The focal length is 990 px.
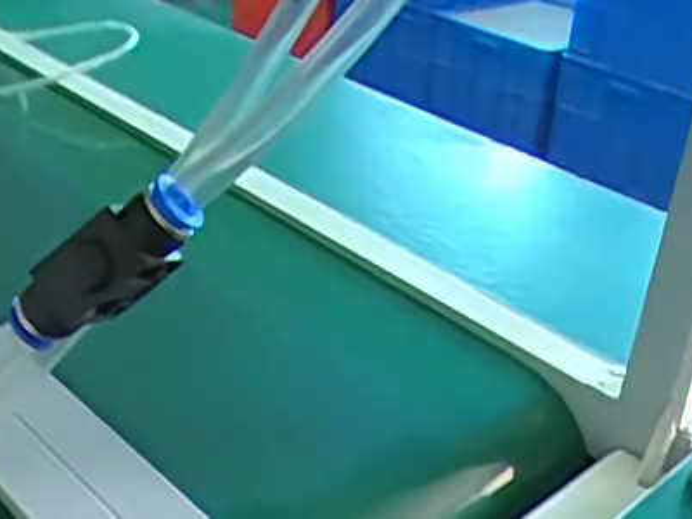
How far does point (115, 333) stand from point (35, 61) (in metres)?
0.390

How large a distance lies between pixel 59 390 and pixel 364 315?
29.1 cm

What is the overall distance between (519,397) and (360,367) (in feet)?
0.489

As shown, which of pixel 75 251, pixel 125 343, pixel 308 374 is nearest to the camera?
pixel 75 251

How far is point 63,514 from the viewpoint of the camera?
0.586 m

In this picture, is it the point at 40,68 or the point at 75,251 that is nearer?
the point at 75,251

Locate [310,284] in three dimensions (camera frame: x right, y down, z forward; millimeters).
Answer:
(-33, 23, 912)

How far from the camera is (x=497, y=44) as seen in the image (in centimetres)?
185.8

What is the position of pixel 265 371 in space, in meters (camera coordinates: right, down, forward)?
(-0.077, 0.107, 0.954)

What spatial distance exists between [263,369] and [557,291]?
1.064 ft

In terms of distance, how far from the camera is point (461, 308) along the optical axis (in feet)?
2.689

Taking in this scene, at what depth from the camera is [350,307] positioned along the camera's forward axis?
2.909 feet

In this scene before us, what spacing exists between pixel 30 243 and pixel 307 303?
33.68 inches

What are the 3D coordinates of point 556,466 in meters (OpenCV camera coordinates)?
(0.175, 0.172, 0.816)

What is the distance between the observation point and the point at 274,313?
0.928 metres

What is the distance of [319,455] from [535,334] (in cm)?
23.7

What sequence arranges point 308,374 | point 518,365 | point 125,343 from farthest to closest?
point 125,343, point 308,374, point 518,365

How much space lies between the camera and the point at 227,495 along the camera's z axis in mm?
997

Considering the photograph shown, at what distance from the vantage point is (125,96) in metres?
1.166

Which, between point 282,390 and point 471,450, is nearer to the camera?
point 471,450

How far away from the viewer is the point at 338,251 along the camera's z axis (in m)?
0.911

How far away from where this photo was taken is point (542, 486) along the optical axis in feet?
2.655

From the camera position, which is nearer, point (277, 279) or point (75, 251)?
point (75, 251)
